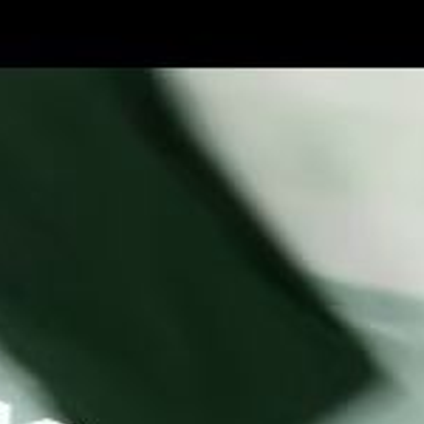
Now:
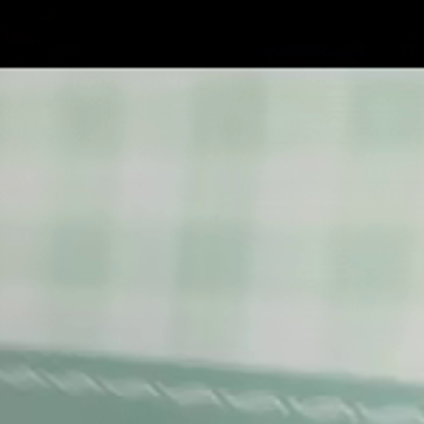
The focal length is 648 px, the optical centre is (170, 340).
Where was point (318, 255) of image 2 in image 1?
out of view
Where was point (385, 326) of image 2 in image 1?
out of view
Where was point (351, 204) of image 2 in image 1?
out of view
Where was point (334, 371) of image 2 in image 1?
out of view
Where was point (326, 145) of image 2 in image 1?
out of view
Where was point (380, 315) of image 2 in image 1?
out of view
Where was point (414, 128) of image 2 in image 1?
out of view
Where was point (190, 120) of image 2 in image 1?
out of view
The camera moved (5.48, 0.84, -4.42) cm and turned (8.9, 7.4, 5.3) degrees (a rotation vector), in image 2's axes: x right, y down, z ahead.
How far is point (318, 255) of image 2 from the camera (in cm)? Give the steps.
Match in image 1: out of view, so can't triangulate
Estimated depth ≈ 33.1 cm
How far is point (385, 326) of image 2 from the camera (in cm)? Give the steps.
Match in image 1: out of view, so can't triangulate
Estimated depth ≈ 32.5 cm
